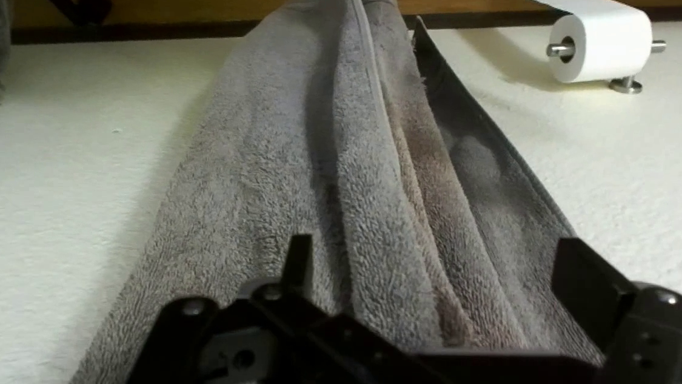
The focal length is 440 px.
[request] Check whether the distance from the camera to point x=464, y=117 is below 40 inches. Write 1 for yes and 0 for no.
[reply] 1
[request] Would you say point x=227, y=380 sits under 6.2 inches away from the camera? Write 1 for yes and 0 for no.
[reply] 1
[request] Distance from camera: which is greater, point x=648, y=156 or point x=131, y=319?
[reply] Point x=648, y=156
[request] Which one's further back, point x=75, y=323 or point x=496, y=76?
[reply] Point x=496, y=76
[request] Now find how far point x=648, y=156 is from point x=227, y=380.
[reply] 23.3 inches
